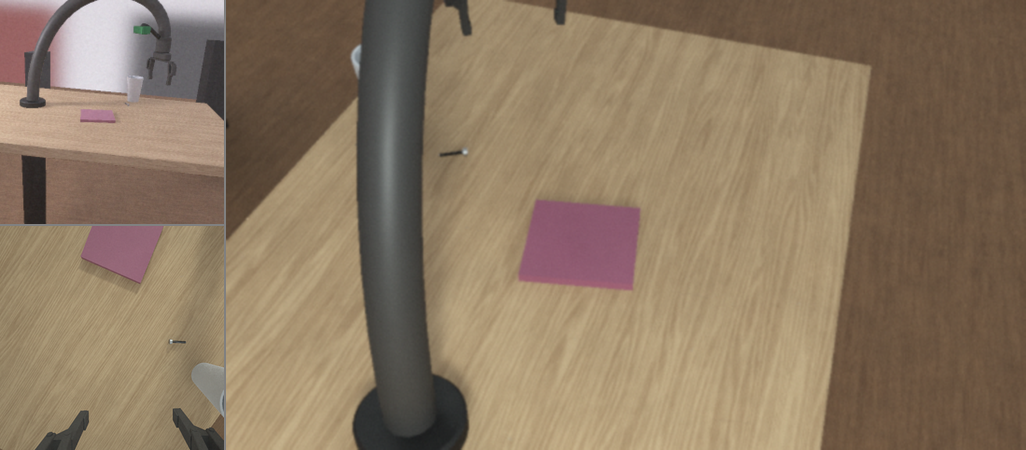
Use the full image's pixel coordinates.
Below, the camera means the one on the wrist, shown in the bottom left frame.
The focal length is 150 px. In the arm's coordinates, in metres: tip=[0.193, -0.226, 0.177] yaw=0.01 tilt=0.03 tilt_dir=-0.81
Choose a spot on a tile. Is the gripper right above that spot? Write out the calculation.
Tile: pixel (122, 249)
Spot straight below the gripper: (128, 380)
Error right in the picture ~ -0.010 m
Error up in the picture ~ 0.232 m
Picture right, in the arm's axes = (cos(yaw), sin(yaw)) = (cos(0.01), sin(0.01)) = (1.000, 0.010)
Picture up, in the arm's axes = (-sin(yaw), cos(yaw)) = (-0.010, 1.000)
Move = error right * picture right + error up * picture up = -0.010 * (1.000, 0.010) + 0.232 * (-0.010, 1.000) = (-0.012, 0.232) m
Target = tip + move = (0.193, -0.226) + (-0.012, 0.232) = (0.181, 0.006) m
Distance to move = sqrt((-0.012)**2 + 0.232**2) = 0.232 m
Lined up (within 0.02 m)? 0.232 >= 0.02, so no
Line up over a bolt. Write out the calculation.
Bolt: pixel (172, 341)
Spot straight below the gripper: (128, 380)
Error right in the picture ~ 0.078 m
Error up in the picture ~ 0.073 m
Picture right, in the arm's axes = (cos(yaw), sin(yaw)) = (cos(0.01), sin(0.01)) = (1.000, 0.010)
Picture up, in the arm's axes = (-sin(yaw), cos(yaw)) = (-0.010, 1.000)
Move = error right * picture right + error up * picture up = 0.078 * (1.000, 0.010) + 0.073 * (-0.010, 1.000) = (0.077, 0.074) m
Target = tip + move = (0.193, -0.226) + (0.077, 0.074) = (0.270, -0.152) m
Distance to move = sqrt(0.077**2 + 0.074**2) = 0.107 m
Lined up to begin with (within 0.02 m)? 0.107 >= 0.02, so no
